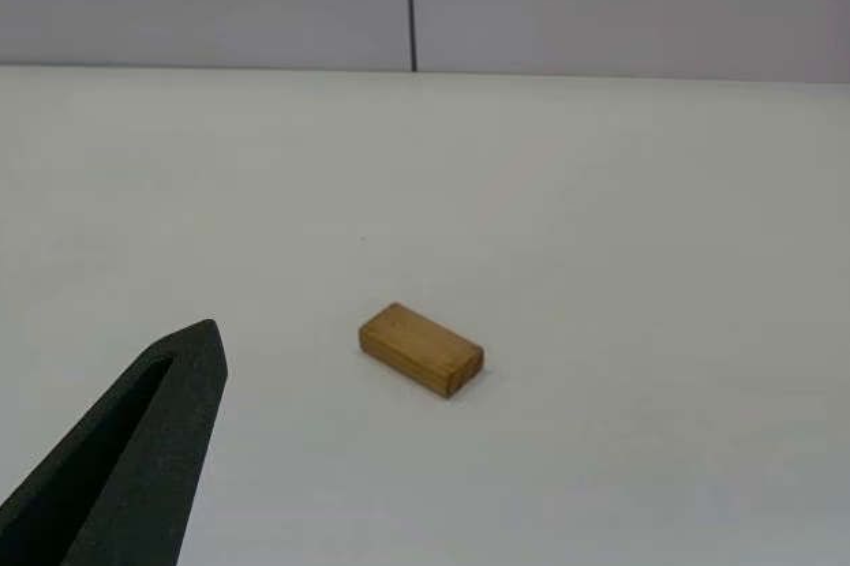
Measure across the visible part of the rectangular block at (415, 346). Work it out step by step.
True size ≈ 6.1 cm
Edges: (368, 320), (472, 378)
Apparent size = √((472 − 368)² + (378 − 320)²) = 119 px
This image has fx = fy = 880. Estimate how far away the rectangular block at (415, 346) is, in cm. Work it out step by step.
Depth = focal length × true size / apparent size = 880 × 6.1 / 119 = 45.1 cm
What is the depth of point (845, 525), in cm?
37.2
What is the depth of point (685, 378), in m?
0.442
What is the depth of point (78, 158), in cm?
60.6
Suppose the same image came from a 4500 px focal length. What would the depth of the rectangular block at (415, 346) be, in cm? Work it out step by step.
Depth = focal length × true size / apparent size = 4500 × 6.1 / 119 = 230.7 cm
